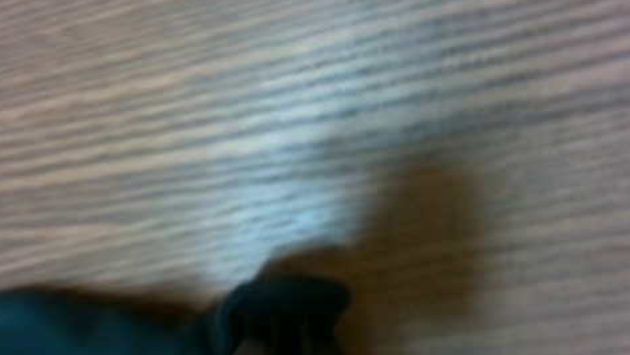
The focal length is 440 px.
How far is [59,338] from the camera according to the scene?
0.400 feet

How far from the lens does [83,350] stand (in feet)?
0.40

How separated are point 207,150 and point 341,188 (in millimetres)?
39

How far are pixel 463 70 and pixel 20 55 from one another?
0.13 meters

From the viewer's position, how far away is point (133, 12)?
12.4cm

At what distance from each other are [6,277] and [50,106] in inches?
2.16

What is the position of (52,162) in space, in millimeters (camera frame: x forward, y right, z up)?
(126, -79, 4)

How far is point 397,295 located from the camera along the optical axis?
0.377 ft

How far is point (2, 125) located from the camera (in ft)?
0.42

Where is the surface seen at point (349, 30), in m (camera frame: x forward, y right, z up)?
(0.117, 0.009, 0.039)

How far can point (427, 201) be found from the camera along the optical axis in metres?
0.11

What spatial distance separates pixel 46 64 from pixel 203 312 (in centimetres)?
8.9

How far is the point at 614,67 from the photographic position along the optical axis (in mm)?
110

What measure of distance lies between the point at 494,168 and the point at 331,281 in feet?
0.17

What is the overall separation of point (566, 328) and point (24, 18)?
6.92 inches

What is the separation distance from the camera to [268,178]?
0.12 metres

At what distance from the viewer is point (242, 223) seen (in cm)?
11.9

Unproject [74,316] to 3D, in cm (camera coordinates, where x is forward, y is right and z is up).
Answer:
(12.3, -7.1, -4.1)
